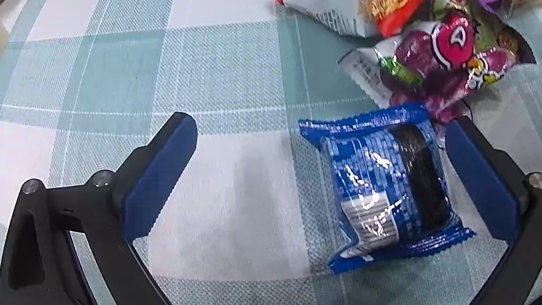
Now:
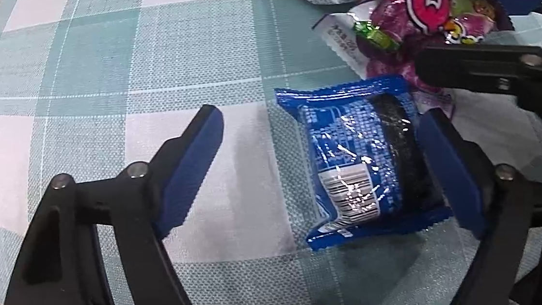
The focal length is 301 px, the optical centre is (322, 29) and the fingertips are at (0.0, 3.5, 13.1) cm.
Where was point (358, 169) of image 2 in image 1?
[378, 198]
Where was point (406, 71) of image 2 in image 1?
[429, 104]
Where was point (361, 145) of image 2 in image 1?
[381, 174]
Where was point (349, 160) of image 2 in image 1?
[370, 190]
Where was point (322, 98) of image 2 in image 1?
[344, 129]
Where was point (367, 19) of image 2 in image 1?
[392, 54]
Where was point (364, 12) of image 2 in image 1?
[390, 48]
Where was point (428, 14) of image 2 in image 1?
[452, 51]
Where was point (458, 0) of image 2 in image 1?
[482, 35]
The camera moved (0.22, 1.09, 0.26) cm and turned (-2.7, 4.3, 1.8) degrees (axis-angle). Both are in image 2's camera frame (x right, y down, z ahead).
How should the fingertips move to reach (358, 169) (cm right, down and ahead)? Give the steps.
In image 1: (378, 198)
Lens distortion: too large to triangulate
Depth by eye ≈ 11.4 cm
Right of the camera ≈ 1.5 cm
Down from the camera ≈ 5.8 cm
From the fingertips = (right, down, depth) - fingertips = (1.5, 5.8, 11.4) - (0.0, 3.5, 13.1) = (1.5, 2.3, -1.7) cm
Between the fingers? maybe
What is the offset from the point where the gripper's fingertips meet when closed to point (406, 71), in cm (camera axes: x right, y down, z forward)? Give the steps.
In image 1: (429, 104)
Lens distortion: too large to triangulate
Depth by eye ≈ 15.3 cm
Right of the camera = (x - centre x) · depth / focal length = (406 - 322) · 15.3 / 301 = 4.3 cm
Down from the camera = (y - centre y) · depth / focal length = (71 - 29) · 15.3 / 301 = 2.1 cm
From the fingertips = (right, down, depth) - fingertips = (4.3, 2.1, 15.3) - (0.0, 3.5, 13.1) = (4.3, -1.4, 2.2) cm
Between the fingers? no
